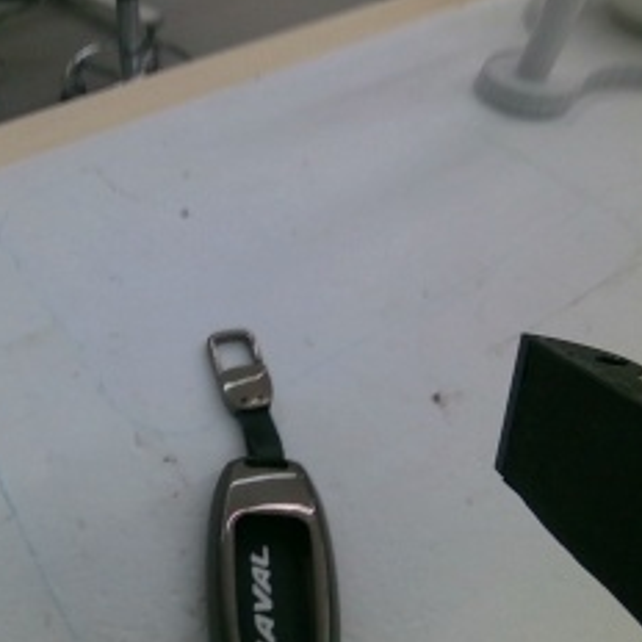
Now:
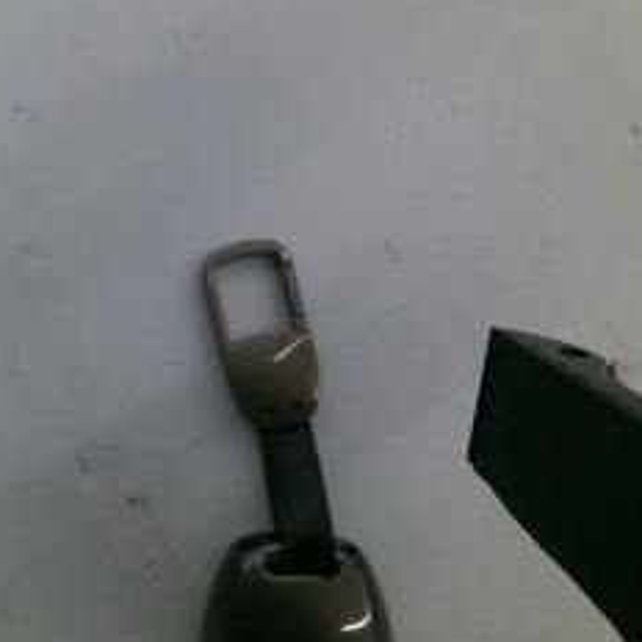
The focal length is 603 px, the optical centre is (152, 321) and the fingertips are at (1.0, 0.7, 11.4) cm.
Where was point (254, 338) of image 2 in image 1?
[236, 367]
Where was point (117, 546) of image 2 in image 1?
[156, 484]
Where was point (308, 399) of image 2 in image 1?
[267, 396]
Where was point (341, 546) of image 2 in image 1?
[290, 461]
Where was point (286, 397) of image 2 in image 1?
[254, 393]
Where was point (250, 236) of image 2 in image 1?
[233, 327]
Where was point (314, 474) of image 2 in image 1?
[272, 430]
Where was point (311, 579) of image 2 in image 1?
[272, 471]
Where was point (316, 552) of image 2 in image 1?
[275, 462]
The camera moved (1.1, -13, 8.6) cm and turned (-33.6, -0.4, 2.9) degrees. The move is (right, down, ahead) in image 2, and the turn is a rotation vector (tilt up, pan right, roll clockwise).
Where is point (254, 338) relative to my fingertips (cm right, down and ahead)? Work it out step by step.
Same point in image 1: (236, 367)
Lens distortion: small
Corrected for the turn = (236, 367) rotated by (33.6, 0.4, -2.9) degrees = (245, -22)
Disparity in y = -22 - 338 = -360 px
Pixels from centre = -22 - 321 = -343 px
Depth = (focal length * move down - pixels from centre * move ahead) / disparity = (603 * (-13) - (-343) * 8.6) / (-360) = (-7839 - (-2949.8)) / (-360) = -4889.2 / (-360) = 13.6 cm
Right of the camera = (x - centre x) * depth / focal length = (254 - 152) * 13.6 / 603 = 2.3 cm
Down from the camera = (y - centre y) * depth / focal length = (338 - 321) * 13.6 / 603 = 0.4 cm
From the fingertips = (right, down, depth) - fingertips = (2.3, 0.4, 13.6) - (1.0, 0.7, 11.4) = (1.3, -0.3, 2.2) cm
If I closed now, would that point be between the fingertips? no
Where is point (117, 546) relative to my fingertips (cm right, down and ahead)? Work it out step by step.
Same point in image 1: (156, 484)
Lens distortion: small
Corrected for the turn = (156, 484) rotated by (33.6, 0.4, -2.9) degrees = (160, 119)
Disparity in y = 119 - 546 = -427 px
Pixels from centre = 119 - 321 = -202 px
Depth = (focal length * move down - pixels from centre * move ahead) / disparity = (603 * (-13) - (-202) * 8.6) / (-427) = (-7839 - (-1737.2)) / (-427) = -6101.8 / (-427) = 14.3 cm
Right of the camera = (x - centre x) * depth / focal length = (117 - 152) * 14.3 / 603 = -0.8 cm
Down from the camera = (y - centre y) * depth / focal length = (546 - 321) * 14.3 / 603 = 5.3 cm
From the fingertips = (right, down, depth) - fingertips = (-0.8, 5.3, 14.3) - (1.0, 0.7, 11.4) = (-1.8, 4.6, 2.9) cm
If I closed now, would that point be between the fingertips? no
